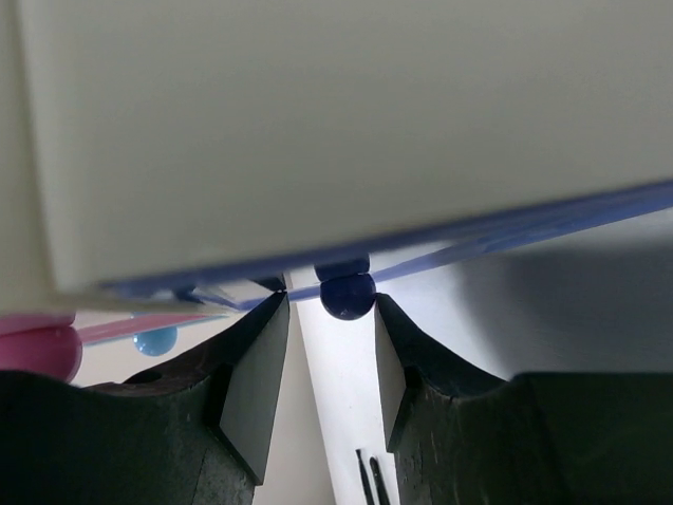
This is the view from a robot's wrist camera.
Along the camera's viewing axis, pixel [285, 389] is 73.2 centimetres out.
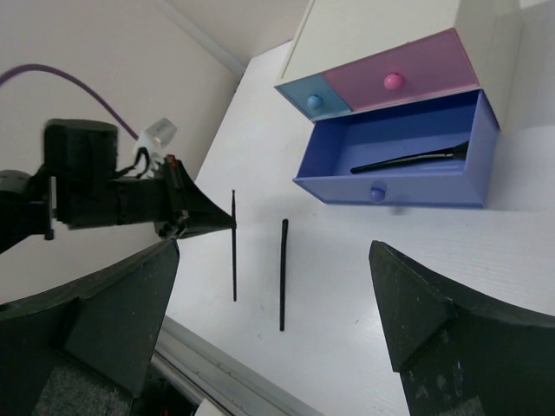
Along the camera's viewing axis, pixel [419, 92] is 36.1 centimetres out.
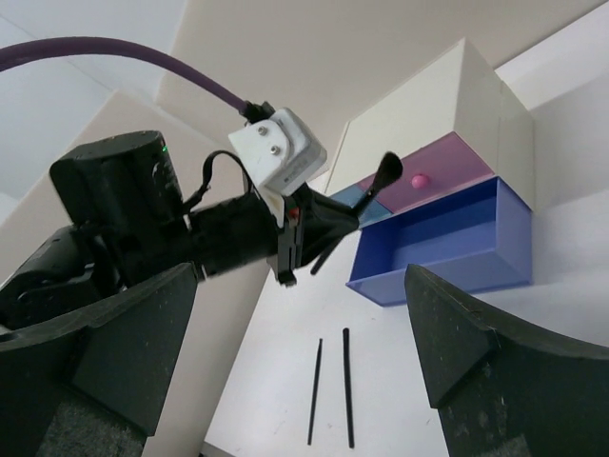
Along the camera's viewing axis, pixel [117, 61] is 88.0 centimetres out.
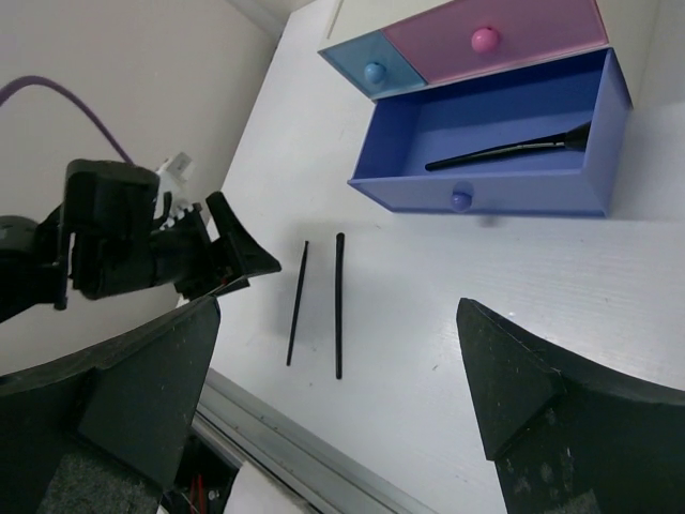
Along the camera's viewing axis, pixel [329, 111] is 64.0 centimetres out.
